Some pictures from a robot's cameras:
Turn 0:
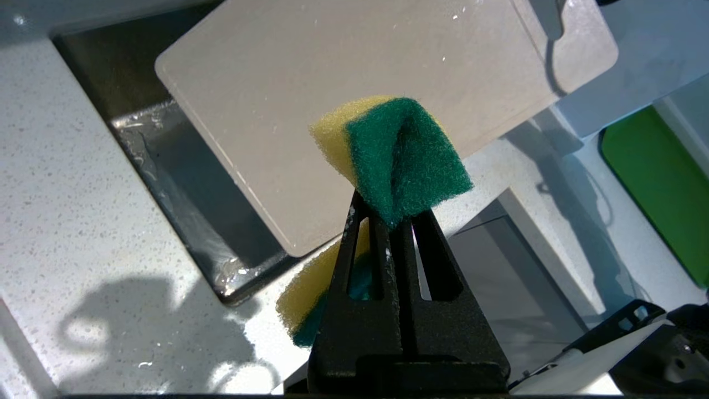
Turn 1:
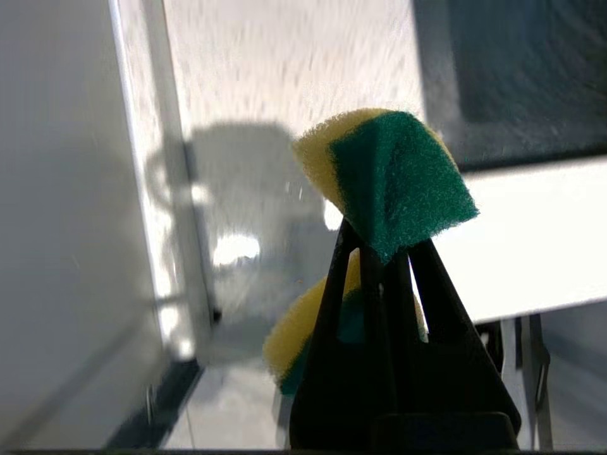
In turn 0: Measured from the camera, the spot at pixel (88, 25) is 46.3 cm away.
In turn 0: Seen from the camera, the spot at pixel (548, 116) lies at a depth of 60.5 cm.
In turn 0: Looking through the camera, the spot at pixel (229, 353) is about 39.4 cm away.
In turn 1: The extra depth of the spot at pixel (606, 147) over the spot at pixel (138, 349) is 27.5 cm.
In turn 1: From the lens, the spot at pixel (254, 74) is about 26.1 cm away.
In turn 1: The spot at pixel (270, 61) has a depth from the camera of 26.1 cm.
